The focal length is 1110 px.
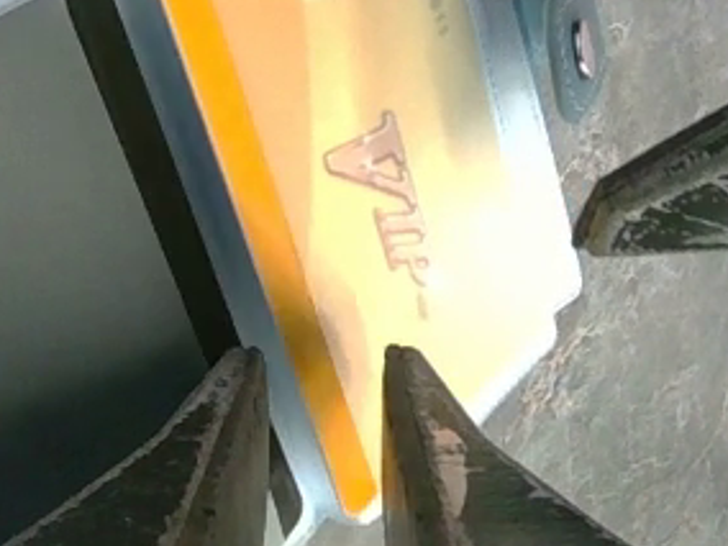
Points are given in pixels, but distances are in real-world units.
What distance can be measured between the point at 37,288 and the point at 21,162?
0.014 metres

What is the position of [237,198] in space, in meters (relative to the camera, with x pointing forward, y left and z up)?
(0.142, 0.016, 0.010)

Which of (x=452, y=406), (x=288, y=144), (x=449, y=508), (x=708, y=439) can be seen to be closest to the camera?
(x=449, y=508)

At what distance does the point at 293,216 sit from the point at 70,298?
0.117 ft

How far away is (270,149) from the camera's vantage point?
0.144 m

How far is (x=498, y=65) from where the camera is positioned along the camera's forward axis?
178 mm

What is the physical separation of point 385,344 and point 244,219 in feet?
0.111

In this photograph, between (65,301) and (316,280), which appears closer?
(65,301)

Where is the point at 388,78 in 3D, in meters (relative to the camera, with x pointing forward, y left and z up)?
(0.159, -0.003, 0.028)

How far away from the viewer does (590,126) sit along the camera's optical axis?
234 mm

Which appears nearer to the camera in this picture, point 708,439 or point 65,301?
point 65,301

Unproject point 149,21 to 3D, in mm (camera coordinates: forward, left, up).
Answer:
(132, 26, 30)

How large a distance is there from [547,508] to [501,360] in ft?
0.311

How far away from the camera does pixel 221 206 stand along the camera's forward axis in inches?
5.58

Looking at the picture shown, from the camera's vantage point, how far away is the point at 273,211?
146 mm

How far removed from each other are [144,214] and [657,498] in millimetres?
186

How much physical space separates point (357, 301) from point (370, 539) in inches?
2.15

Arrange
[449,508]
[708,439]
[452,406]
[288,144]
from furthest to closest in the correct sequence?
[708,439] → [288,144] → [452,406] → [449,508]

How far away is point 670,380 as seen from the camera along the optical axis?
27.8 centimetres

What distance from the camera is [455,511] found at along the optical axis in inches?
3.62

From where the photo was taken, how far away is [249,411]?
0.128 metres

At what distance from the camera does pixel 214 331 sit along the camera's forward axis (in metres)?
0.144

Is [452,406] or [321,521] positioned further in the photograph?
[321,521]
